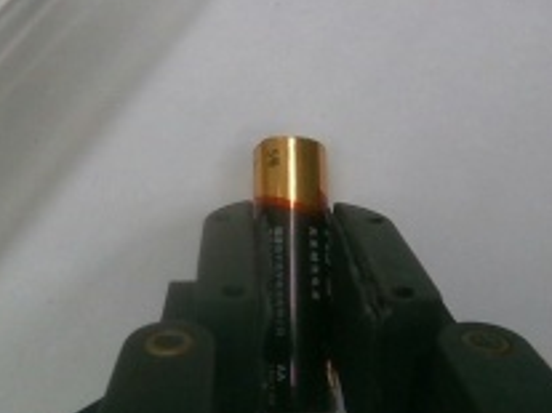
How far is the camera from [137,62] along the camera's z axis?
0.125 meters

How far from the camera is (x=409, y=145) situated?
0.424ft

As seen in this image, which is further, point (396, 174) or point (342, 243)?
point (396, 174)

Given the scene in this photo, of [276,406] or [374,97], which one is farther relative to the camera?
[374,97]

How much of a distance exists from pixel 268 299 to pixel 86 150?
0.057 metres

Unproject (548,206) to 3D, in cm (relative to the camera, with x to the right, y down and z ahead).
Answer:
(5.9, 0.0, 13.0)

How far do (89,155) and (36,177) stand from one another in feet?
0.038

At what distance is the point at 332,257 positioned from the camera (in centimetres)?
9.1

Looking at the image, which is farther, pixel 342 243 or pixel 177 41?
pixel 177 41

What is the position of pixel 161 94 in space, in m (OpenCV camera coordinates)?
(-0.025, -0.024, 0.124)

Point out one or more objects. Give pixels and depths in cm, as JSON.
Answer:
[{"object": "battery", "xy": [292, 259], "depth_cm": 9.1}]

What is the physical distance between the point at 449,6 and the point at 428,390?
0.328 ft

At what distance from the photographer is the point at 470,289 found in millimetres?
122

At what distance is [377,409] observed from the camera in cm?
7.4

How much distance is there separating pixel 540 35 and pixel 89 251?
0.377 feet

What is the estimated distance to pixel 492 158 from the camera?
0.131 m

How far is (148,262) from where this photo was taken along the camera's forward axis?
0.374 ft

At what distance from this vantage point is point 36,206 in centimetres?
11.4
